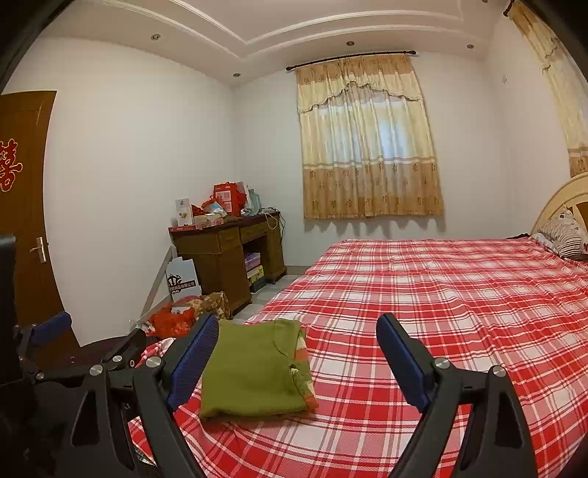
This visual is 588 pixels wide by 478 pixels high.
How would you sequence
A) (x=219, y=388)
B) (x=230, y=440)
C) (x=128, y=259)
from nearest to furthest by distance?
(x=230, y=440)
(x=219, y=388)
(x=128, y=259)

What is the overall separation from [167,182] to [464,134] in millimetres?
2836

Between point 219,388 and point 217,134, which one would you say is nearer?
point 219,388

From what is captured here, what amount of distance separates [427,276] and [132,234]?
1.834 meters

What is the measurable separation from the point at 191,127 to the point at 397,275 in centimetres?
220.7

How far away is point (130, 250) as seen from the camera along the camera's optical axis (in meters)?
1.349

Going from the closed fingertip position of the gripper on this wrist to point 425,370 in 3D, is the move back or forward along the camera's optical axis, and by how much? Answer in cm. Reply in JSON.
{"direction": "back", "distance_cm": 5.2}

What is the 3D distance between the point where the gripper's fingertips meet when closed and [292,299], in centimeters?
59.5

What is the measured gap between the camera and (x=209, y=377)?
32.5 cm

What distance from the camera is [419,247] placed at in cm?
115.2

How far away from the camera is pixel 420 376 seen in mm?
76

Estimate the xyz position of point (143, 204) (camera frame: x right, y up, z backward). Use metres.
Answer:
(-1.188, 0.376, -1.444)

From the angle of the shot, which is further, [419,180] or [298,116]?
[298,116]

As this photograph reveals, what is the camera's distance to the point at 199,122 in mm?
1911

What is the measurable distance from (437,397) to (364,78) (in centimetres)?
260.8

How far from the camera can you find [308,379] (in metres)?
0.325

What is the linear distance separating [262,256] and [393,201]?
1.413 metres

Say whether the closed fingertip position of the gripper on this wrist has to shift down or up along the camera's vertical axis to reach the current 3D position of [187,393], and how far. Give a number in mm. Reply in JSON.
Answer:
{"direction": "down", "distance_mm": 27}

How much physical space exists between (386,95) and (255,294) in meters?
2.396

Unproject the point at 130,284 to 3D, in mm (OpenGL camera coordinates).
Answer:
(-1227, -230, -1341)

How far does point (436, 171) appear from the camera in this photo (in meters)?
1.756

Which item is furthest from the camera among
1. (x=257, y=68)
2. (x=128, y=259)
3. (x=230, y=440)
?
(x=257, y=68)

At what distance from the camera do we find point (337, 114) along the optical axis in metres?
1.988

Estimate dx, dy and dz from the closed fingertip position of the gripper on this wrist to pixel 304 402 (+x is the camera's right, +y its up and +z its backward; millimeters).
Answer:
(11, -179, -149)

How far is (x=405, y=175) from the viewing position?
6.208 feet

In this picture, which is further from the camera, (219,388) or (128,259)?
(128,259)

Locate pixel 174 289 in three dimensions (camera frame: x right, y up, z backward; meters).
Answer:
(-1.020, -0.307, -1.694)
